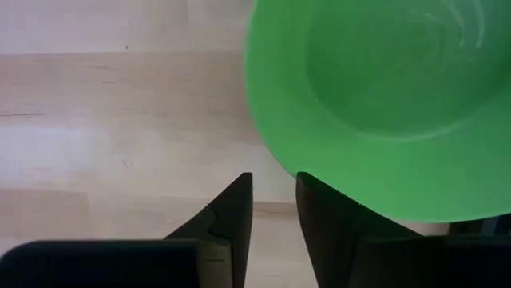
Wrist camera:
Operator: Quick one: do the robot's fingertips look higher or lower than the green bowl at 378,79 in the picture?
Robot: Lower.
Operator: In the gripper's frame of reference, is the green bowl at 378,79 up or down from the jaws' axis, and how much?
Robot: 40 mm up.
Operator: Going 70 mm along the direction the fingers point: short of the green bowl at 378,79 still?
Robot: No.
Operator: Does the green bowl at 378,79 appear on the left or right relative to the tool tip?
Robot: Right!
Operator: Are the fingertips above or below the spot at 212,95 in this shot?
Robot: Below.
